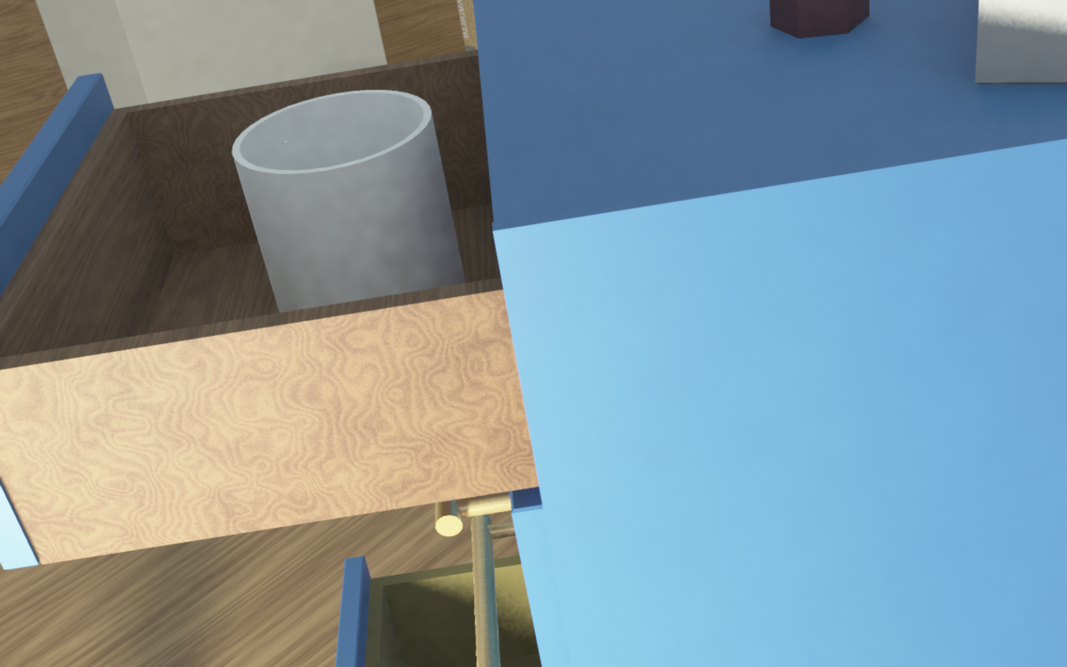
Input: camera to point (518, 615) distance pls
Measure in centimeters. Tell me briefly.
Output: About 76.0 cm.
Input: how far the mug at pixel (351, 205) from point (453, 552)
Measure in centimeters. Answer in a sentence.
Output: I'd say 62.1 cm.
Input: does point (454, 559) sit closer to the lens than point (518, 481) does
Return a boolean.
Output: False
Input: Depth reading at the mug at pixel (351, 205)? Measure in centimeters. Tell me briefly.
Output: Estimated at 46.5 cm.
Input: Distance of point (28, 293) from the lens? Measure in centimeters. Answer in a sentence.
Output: The camera is 43.4 cm from point (28, 293).
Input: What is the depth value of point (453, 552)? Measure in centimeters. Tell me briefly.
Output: Depth: 104.0 cm.
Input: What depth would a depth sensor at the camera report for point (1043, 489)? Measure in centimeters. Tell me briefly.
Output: 42.9 cm from the camera.
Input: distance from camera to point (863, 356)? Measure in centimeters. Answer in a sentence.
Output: It's roughly 39.4 cm from the lens.
